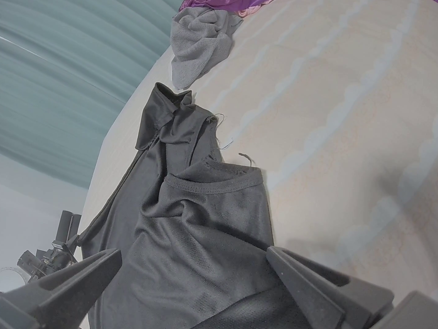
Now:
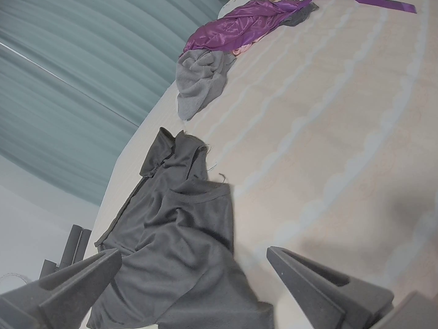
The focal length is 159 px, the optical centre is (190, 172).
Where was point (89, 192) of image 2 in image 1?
[78, 176]
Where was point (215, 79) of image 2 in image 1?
[220, 38]
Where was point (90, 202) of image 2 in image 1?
[80, 187]
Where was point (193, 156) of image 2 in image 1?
[199, 130]
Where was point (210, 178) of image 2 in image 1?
[225, 159]
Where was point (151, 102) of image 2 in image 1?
[141, 76]
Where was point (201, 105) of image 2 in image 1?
[203, 70]
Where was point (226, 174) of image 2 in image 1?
[251, 154]
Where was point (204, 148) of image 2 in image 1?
[214, 120]
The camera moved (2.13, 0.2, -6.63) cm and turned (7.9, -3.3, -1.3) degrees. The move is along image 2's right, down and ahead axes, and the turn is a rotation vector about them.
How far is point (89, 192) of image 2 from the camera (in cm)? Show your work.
In image 1: (78, 176)
Lens distortion: too large to triangulate
Depth by eye ≈ 226.0 cm
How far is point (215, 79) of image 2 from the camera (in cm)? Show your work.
In image 1: (220, 38)
Lens distortion: too large to triangulate
Depth by eye ≈ 33.9 cm
